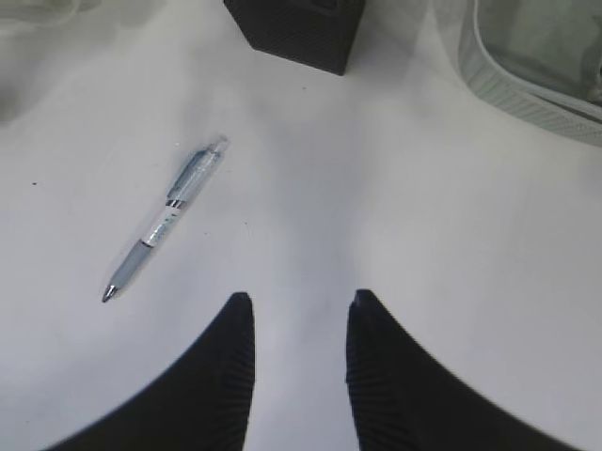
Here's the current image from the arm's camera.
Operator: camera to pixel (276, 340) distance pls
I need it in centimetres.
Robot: About 33.7 centimetres
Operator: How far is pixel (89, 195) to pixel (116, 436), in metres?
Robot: About 0.326 metres
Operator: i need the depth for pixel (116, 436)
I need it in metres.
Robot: About 0.063 metres
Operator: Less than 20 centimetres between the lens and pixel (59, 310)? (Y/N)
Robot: N
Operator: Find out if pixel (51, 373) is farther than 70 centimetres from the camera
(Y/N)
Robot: N
